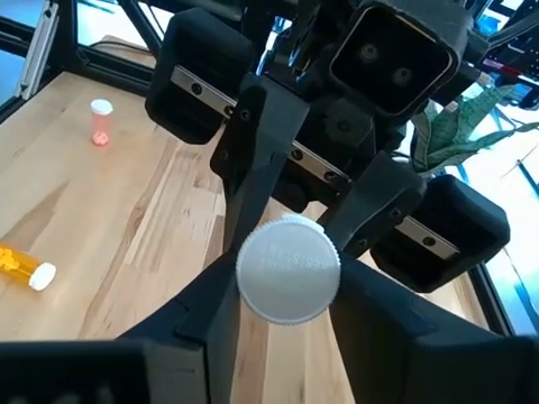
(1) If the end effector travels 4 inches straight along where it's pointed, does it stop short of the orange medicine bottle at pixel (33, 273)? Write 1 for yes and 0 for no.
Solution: 1
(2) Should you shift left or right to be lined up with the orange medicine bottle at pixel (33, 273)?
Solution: Going by the photo, left.
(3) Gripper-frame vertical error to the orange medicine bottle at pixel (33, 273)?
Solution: Shift 5.2 inches down to line up.
